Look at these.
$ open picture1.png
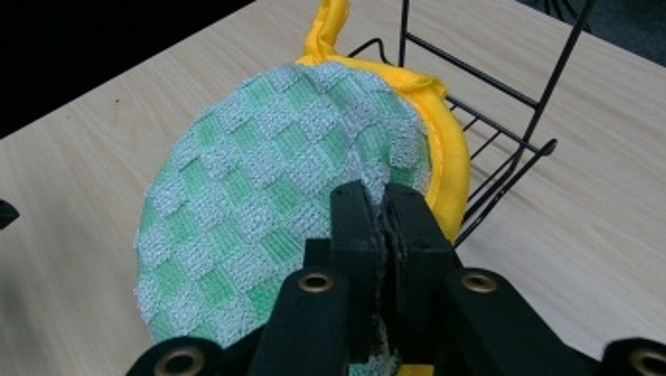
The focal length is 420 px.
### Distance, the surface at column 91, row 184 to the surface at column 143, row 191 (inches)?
~1.9 inches

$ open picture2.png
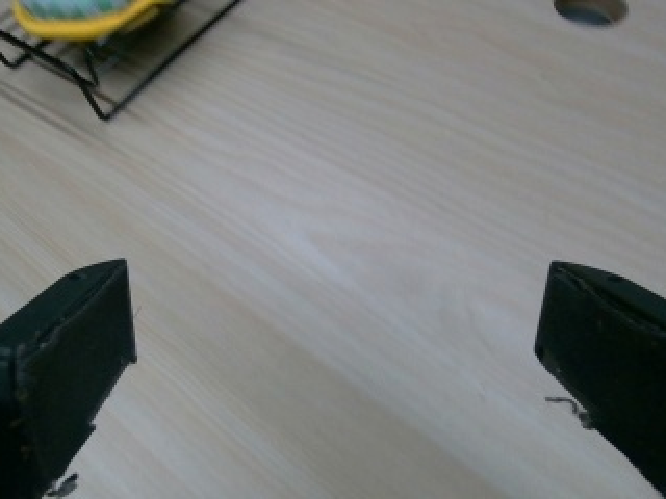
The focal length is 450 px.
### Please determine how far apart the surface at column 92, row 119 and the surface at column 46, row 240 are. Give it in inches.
I'd say 3.8 inches.

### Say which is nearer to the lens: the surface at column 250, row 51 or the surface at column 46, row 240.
Pretty sure it's the surface at column 46, row 240.

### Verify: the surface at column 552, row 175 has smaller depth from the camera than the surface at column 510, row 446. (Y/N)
N

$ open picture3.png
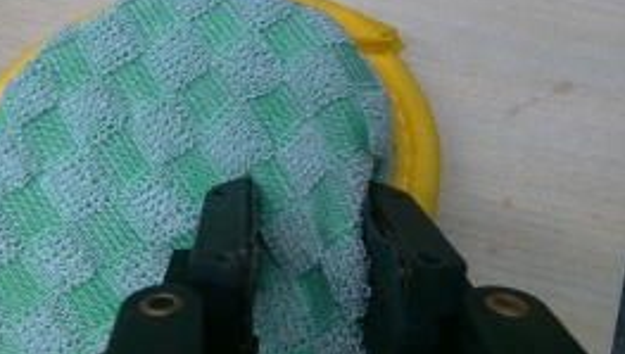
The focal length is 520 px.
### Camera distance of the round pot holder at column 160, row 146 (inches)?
The camera is 4.2 inches from the round pot holder at column 160, row 146.

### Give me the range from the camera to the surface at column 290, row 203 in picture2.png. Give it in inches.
Approximately 10.4 inches.

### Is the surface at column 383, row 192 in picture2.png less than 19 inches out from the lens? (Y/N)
Y

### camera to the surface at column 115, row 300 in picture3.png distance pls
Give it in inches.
Somewhere near 3.9 inches.

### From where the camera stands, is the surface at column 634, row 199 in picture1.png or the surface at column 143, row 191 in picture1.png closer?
The nearer one is the surface at column 634, row 199 in picture1.png.

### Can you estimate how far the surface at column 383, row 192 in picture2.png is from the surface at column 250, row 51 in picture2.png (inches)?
I'd say 6.2 inches.

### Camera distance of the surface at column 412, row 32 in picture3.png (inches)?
The surface at column 412, row 32 in picture3.png sits about 5.5 inches away.

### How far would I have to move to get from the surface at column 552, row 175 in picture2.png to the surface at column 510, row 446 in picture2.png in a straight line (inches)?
It's about 6.0 inches.

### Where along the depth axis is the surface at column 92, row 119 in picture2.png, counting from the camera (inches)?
Around 11.8 inches.

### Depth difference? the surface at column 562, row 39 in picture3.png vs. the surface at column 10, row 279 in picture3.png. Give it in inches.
1.3 inches more distance.

